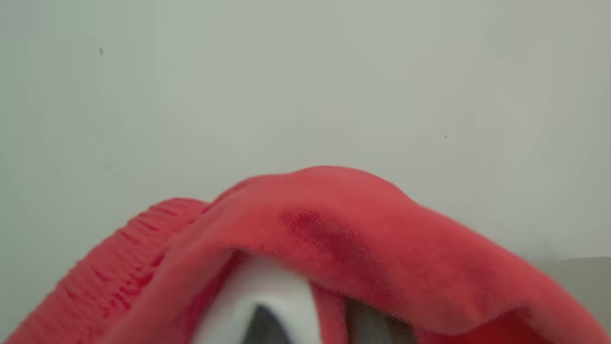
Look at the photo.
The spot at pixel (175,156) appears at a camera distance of 0.52 m.
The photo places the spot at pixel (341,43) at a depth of 0.52 m.
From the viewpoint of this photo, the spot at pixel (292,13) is 0.49 m away.
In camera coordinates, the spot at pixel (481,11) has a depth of 0.56 m.
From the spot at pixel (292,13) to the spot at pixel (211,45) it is 0.12 m.
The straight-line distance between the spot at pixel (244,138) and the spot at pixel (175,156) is 0.10 m.
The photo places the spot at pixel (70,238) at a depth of 0.51 m.
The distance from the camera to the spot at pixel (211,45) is 0.48 m.
